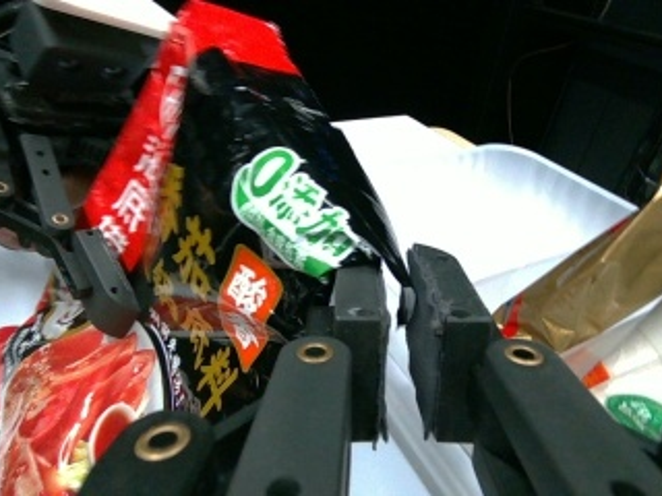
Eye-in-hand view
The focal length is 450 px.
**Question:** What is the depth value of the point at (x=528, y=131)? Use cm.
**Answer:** Roughly 135.1 cm from the viewpoint.

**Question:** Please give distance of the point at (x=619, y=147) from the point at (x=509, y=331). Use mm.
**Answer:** The distance is about 1270 mm.

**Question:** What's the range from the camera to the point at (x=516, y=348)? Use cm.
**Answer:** Looks like 6.9 cm.

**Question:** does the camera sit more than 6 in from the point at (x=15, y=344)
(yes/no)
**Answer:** yes

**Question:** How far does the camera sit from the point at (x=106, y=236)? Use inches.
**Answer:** About 7.3 in.

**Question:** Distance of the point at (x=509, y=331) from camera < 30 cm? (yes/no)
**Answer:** yes

